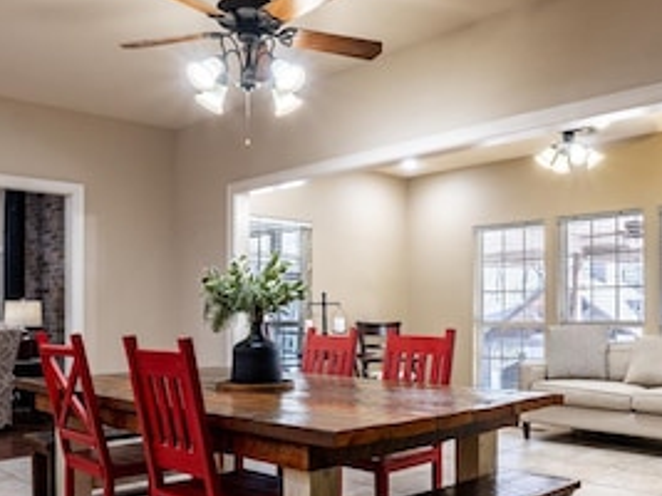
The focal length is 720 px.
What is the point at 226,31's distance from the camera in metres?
3.63

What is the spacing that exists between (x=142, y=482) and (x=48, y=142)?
2.99 metres

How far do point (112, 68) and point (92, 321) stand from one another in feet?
6.93

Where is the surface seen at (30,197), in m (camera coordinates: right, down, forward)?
(-3.61, -0.57, 9.22)

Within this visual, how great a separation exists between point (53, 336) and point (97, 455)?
5952 millimetres

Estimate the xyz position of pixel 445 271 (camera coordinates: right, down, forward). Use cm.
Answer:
(133, 29, 819)

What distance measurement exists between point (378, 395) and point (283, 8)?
1.67 meters

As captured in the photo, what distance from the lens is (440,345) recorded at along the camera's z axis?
11.6ft

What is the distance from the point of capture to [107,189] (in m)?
6.31

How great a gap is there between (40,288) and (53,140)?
11.1 feet

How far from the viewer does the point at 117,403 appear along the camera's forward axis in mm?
2932

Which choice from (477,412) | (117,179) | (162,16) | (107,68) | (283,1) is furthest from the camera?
(117,179)

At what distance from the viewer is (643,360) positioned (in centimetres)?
570

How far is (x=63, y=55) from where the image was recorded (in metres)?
4.96

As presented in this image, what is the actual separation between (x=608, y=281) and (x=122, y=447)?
5017 mm

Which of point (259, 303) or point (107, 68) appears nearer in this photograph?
point (259, 303)

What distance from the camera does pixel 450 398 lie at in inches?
108

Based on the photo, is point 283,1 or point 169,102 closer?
point 283,1

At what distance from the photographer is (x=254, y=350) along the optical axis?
327 centimetres

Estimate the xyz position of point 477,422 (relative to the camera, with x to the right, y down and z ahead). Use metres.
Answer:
(0.53, 0.63, 2.48)

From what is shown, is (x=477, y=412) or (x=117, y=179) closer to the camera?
(x=477, y=412)

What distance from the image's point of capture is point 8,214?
29.5 feet

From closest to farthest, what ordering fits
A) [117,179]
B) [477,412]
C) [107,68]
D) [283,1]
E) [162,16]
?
[477,412], [283,1], [162,16], [107,68], [117,179]
